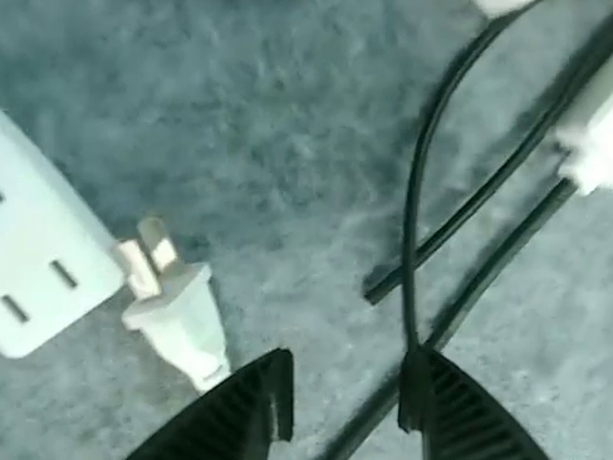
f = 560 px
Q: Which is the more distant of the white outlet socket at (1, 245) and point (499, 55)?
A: Point (499, 55).
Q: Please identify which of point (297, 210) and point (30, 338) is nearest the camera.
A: Point (30, 338).
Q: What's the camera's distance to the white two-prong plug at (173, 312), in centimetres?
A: Approximately 12.9cm.
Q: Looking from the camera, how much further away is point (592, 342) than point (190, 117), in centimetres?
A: Approximately 3.4cm.
